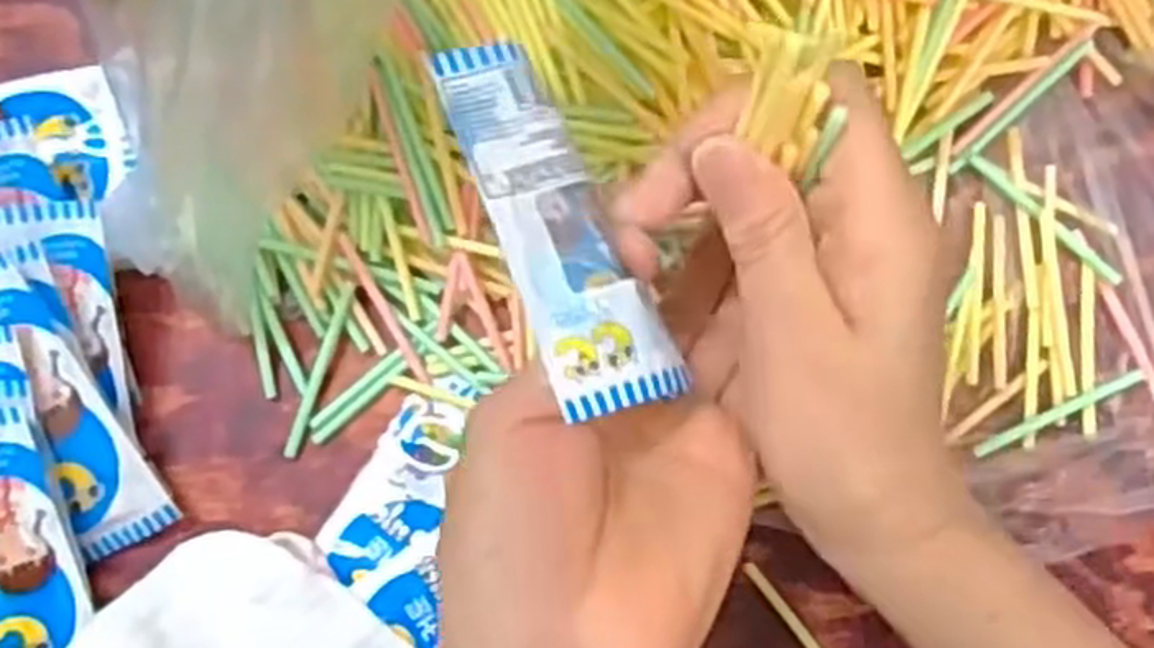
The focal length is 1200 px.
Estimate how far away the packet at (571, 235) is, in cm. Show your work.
Endpoints: (470, 49), (634, 411)
Actual span ~ 10.4 cm
Apparent span = sqrt((634 - 470)**2 + (411 - 49)**2) = 397 px
Distance = focal length * actual span / apparent span = 1200 * 10.4 / 397 = 31.4 cm
